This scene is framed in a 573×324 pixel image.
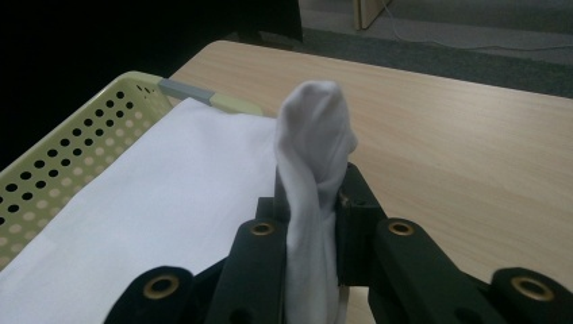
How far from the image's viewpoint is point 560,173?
229 millimetres

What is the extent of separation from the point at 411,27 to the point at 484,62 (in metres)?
0.43

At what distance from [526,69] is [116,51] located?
156.2cm

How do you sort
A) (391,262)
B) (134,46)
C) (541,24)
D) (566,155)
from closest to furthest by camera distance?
(391,262) < (566,155) < (134,46) < (541,24)

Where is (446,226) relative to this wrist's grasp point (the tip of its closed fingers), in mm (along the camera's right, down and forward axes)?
(115, 43, 113)

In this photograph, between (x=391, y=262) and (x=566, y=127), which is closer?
(x=391, y=262)

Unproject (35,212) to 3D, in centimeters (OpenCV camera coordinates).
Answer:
(-25.5, 5.2, 29.7)

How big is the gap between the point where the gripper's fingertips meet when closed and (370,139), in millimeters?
199

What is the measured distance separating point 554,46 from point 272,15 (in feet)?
3.98

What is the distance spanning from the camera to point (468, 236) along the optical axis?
8.55 inches

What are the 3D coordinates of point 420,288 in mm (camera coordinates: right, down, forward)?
(24, 22, 51)

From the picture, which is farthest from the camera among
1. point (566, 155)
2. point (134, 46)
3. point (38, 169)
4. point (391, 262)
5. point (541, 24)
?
point (541, 24)

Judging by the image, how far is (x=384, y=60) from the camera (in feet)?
4.61

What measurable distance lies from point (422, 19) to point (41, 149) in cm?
173.2

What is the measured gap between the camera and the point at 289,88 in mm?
374

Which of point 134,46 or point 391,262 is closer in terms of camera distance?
point 391,262

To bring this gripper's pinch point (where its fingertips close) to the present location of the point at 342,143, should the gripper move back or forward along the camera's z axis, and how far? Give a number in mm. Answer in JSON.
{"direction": "back", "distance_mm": 25}

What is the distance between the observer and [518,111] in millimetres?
272

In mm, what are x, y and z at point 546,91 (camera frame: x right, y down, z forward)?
(973, -266, 1089)

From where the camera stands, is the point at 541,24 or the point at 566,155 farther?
the point at 541,24

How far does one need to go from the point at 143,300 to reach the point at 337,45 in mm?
1686

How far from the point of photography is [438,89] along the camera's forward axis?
31.2cm

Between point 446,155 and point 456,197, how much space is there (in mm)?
43

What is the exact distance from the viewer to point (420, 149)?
0.896 feet

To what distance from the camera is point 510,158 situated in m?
0.25

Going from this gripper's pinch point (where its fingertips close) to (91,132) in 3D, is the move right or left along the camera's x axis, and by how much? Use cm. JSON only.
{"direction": "left", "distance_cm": 22.0}

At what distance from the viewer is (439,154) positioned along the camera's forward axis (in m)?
0.27
